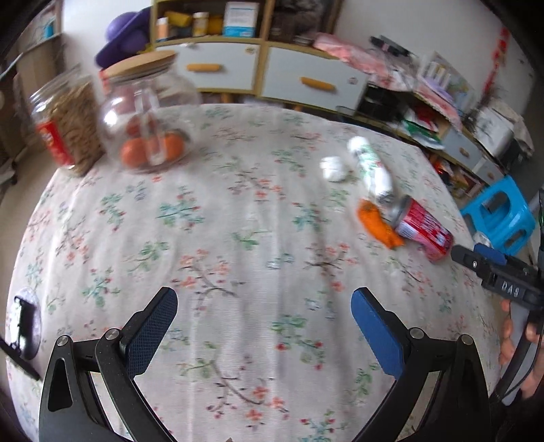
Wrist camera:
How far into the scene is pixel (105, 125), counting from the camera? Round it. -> 15 centimetres.
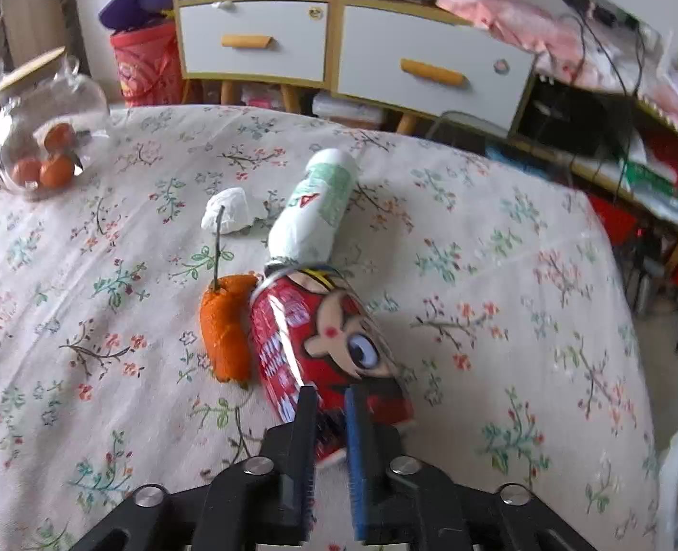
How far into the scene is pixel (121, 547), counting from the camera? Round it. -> 4 centimetres.
